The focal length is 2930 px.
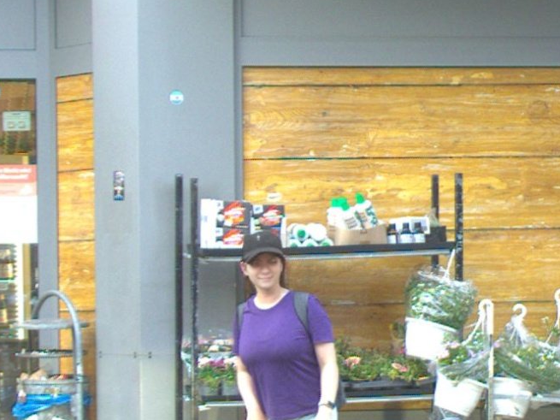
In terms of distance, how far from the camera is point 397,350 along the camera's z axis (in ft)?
48.7

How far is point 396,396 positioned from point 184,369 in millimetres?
1092

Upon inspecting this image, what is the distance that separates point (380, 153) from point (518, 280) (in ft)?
3.16

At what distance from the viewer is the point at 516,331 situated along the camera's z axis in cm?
1447

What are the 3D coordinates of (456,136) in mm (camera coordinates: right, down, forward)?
(899, -372, 14977)

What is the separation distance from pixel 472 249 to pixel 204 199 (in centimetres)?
138

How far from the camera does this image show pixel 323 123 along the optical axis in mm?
14873

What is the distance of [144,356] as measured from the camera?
14.8 metres

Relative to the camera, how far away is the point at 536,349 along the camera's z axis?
14.2m

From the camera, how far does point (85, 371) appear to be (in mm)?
15583

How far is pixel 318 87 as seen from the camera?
14912 millimetres

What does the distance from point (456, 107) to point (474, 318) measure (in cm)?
130

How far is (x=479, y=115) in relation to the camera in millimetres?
14985

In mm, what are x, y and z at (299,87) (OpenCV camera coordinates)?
(98, -617, 14879)

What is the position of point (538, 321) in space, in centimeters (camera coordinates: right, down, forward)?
(132, 56, 1495)

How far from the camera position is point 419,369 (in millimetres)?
14290

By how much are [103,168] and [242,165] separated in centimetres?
111
